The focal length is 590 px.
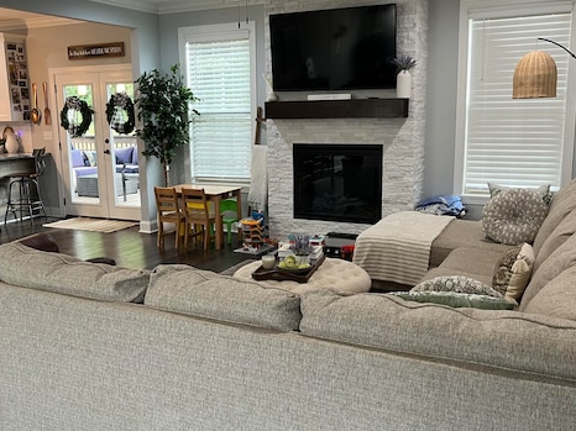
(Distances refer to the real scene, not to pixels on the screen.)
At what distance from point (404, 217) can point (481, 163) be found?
1.23 m

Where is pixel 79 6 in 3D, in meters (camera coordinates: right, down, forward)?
(-2.18, -2.19, 6.08)

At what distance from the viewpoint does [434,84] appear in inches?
229

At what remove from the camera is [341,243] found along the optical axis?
19.1ft

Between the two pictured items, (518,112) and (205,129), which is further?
(205,129)

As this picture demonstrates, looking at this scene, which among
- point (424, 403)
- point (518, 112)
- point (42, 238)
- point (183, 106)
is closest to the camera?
point (424, 403)

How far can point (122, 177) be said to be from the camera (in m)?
8.05

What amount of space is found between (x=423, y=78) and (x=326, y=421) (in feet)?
15.4

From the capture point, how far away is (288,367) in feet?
5.50

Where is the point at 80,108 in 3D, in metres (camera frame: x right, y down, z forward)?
(-2.83, -1.47, 7.94)

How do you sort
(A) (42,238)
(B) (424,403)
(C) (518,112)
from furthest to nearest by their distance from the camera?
(C) (518,112), (A) (42,238), (B) (424,403)

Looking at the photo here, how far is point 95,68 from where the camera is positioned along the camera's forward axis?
7.74 metres

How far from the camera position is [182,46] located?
23.1 feet

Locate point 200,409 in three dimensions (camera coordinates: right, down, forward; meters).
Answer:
(-0.27, 0.61, 1.83)

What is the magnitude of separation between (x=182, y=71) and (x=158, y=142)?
3.16 ft

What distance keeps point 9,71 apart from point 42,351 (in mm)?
7109

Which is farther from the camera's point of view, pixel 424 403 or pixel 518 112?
pixel 518 112

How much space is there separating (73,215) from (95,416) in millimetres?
6820

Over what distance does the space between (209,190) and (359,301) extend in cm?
502

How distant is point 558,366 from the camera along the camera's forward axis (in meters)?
1.39

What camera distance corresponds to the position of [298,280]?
144 inches

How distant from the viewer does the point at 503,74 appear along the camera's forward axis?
18.2 ft

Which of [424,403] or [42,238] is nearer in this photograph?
[424,403]
